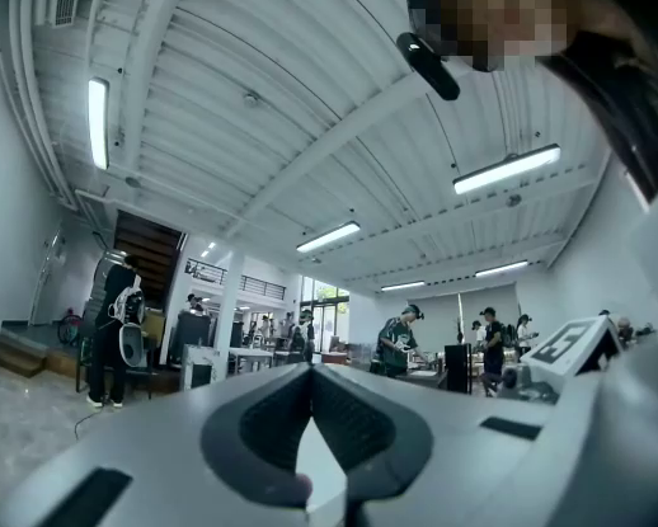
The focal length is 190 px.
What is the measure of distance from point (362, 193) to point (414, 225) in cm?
103.7

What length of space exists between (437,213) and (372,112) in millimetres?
1842

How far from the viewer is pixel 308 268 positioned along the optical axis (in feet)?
13.731

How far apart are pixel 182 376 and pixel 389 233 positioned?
3.773m

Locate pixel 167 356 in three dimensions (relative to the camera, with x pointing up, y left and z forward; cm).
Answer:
(-145.6, 250.9, 219.1)

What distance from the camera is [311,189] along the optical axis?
7.413ft

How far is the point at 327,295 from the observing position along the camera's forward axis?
4.602 meters

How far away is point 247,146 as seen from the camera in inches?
64.74

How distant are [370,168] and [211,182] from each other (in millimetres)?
1922

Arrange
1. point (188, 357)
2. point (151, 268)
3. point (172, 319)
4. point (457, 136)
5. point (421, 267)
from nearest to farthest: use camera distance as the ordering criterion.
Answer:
point (457, 136)
point (188, 357)
point (172, 319)
point (151, 268)
point (421, 267)

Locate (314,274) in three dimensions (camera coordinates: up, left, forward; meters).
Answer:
(-0.249, 0.317, 4.127)

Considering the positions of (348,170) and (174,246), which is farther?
(174,246)

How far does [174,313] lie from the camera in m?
2.692

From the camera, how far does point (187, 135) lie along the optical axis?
4.590 feet

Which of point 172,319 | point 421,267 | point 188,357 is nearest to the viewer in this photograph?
point 188,357

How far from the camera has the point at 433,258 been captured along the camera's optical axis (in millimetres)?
3950

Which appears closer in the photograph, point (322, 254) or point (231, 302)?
point (231, 302)

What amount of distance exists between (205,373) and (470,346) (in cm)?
435.9

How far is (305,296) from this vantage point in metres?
4.534

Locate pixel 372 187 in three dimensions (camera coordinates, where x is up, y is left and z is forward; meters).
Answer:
(0.911, -0.530, 2.189)

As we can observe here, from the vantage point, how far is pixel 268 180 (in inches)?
83.08

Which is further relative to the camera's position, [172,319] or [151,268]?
[151,268]

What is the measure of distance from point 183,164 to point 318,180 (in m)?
1.621
